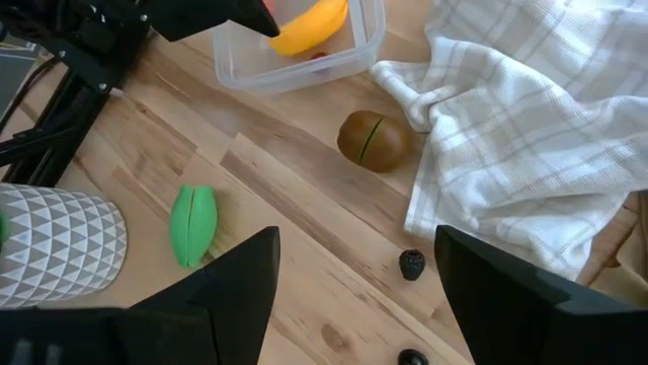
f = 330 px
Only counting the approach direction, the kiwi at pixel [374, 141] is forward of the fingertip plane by 18.6 centimeters.
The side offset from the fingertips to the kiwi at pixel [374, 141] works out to 2.7 centimeters to the right.
